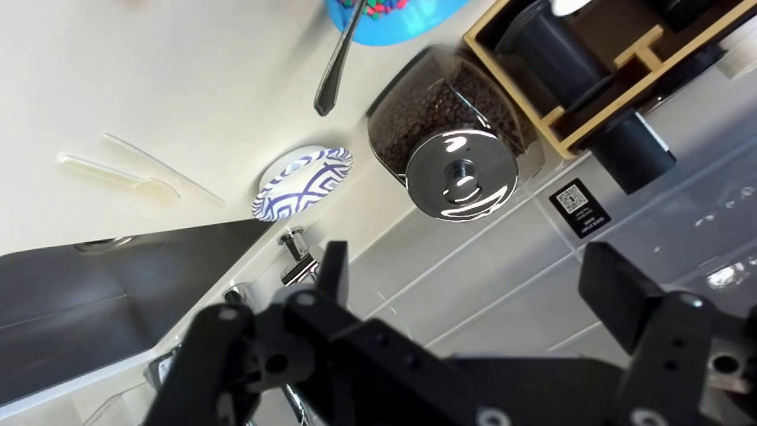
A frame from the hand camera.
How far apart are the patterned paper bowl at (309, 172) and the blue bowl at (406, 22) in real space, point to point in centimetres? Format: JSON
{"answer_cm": 22.4}
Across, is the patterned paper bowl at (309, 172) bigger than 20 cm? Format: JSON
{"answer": false}
